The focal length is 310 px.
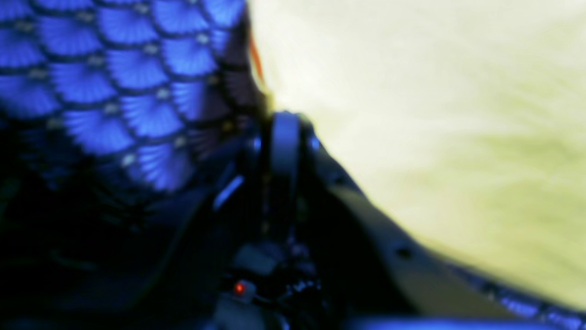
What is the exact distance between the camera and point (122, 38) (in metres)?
0.170

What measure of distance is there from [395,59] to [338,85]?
0.140 feet

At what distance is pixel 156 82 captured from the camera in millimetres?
170

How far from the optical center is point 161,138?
0.538ft

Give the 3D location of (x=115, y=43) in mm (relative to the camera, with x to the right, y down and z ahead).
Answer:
(-100, -69, 168)

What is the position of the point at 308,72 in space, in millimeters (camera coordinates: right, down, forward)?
(9, -54, 183)

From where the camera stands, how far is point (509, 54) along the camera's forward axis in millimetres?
213

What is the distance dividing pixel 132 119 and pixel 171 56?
0.044 meters

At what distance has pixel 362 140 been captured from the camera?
0.180 m

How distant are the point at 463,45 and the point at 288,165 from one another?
172mm

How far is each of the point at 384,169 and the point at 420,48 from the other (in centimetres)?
8.5

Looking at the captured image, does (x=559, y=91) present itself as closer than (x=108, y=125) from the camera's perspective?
No

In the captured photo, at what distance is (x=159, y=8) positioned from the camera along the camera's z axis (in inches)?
7.03

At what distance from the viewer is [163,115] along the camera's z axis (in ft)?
0.549

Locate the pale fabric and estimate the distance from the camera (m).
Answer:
(445, 115), 0.194 m

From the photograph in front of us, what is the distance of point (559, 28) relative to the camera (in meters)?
0.224
